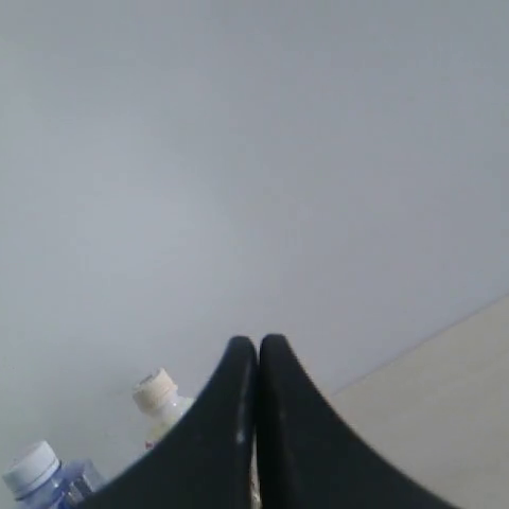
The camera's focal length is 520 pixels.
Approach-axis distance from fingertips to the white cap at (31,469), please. I'd say 15.9 centimeters.
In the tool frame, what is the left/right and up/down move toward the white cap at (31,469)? 14.2 centimeters left and 18.3 centimeters down should do it.
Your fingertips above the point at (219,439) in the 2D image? Yes.
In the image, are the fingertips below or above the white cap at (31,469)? In the image, the fingertips are above the white cap at (31,469).
